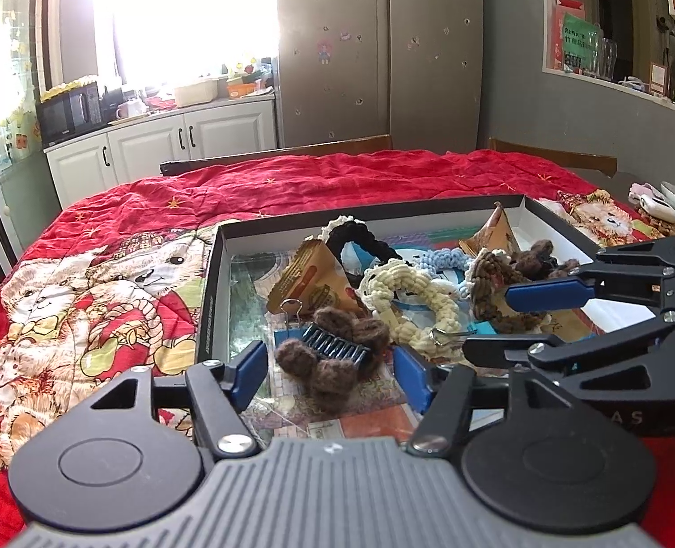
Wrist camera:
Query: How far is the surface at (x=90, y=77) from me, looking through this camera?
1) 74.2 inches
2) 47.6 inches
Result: 2
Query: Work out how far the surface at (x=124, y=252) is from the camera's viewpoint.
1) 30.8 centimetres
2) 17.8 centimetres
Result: 1
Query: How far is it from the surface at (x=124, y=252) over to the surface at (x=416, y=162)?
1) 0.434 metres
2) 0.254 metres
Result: 1
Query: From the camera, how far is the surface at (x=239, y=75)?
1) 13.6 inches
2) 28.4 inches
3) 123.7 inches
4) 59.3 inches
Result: 4
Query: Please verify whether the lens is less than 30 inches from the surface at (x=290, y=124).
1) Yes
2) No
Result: 2
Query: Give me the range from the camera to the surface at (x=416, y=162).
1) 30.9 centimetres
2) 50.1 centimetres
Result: 2
